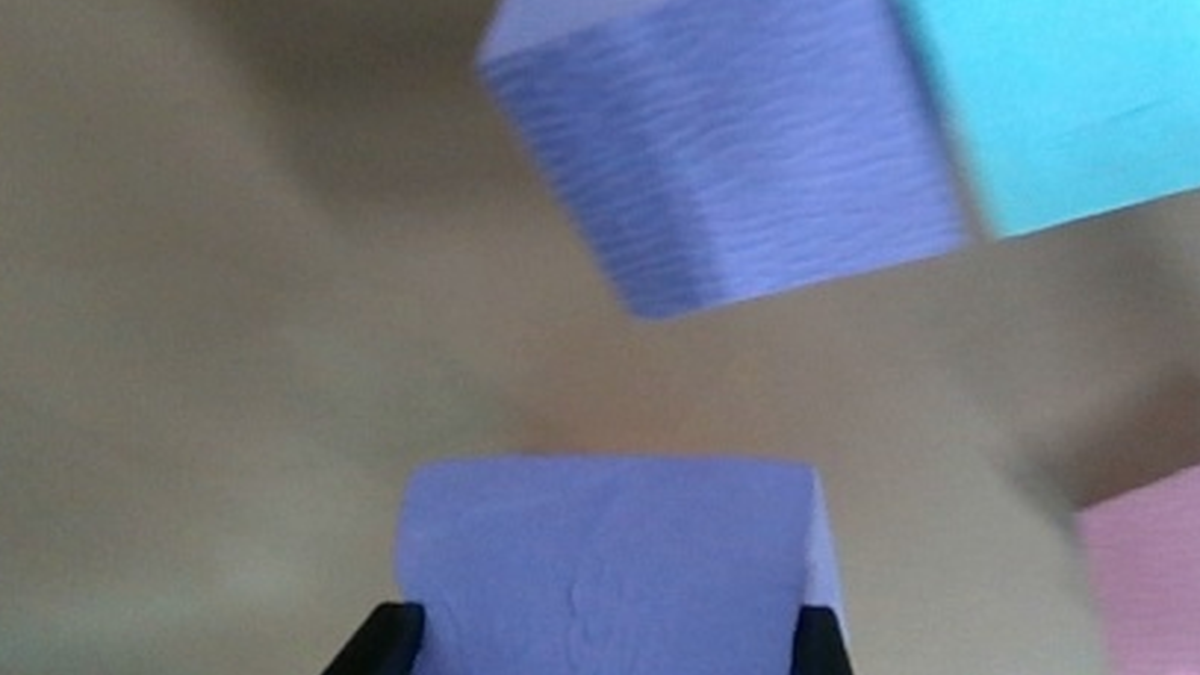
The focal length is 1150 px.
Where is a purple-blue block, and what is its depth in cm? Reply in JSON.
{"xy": [694, 54], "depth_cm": 16.6}
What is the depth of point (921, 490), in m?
0.331
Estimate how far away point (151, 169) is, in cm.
27.1
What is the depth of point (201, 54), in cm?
24.7
